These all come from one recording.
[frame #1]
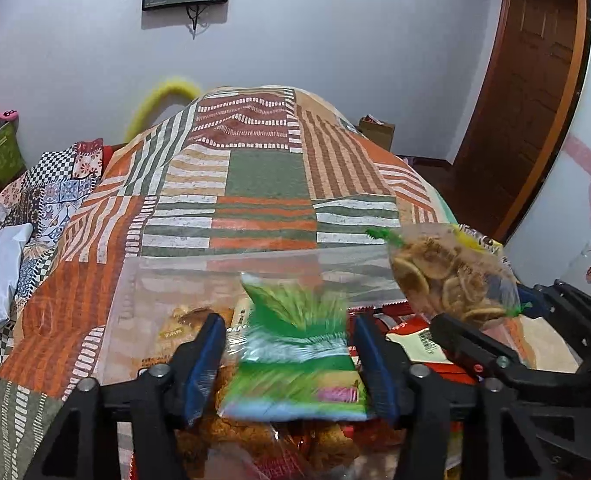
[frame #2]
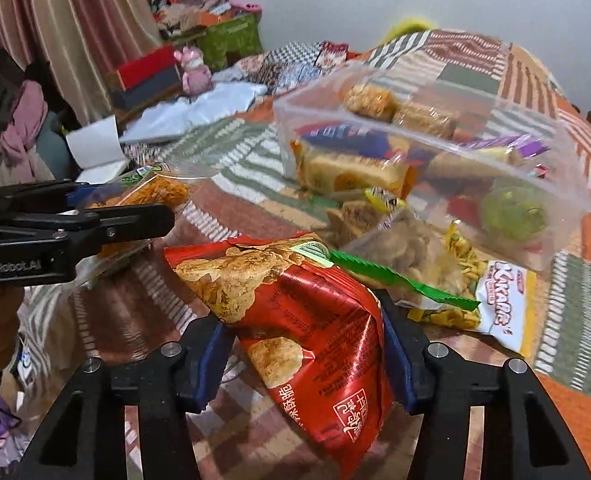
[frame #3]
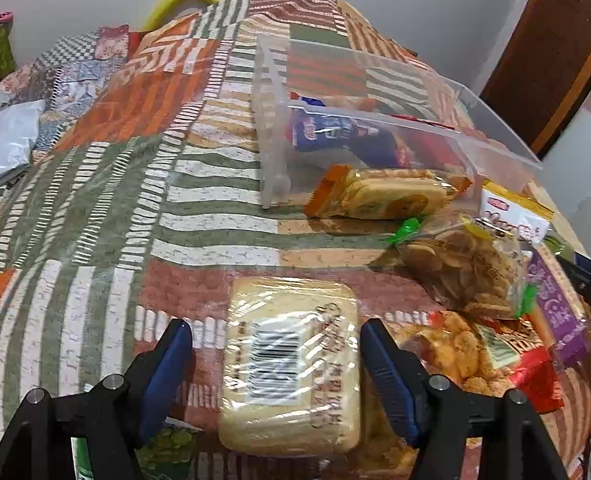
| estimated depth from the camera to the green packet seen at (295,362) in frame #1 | 9.7 cm. |
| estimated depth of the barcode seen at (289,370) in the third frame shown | 10.0 cm. |
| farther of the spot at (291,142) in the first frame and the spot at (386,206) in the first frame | The spot at (291,142) in the first frame. |
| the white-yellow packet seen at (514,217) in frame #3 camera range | 17.7 cm. |
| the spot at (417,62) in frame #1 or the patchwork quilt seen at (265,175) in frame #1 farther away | The spot at (417,62) in frame #1. |
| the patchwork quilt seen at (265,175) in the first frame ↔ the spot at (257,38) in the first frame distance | 114.4 cm. |
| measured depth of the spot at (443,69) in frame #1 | 138.5 cm. |
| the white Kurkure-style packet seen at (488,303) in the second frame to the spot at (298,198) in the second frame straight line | 17.0 cm. |
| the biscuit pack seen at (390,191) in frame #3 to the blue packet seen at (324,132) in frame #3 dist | 5.2 cm. |
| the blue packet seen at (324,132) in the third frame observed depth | 15.2 cm. |
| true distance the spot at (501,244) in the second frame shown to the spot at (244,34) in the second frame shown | 177.8 cm. |
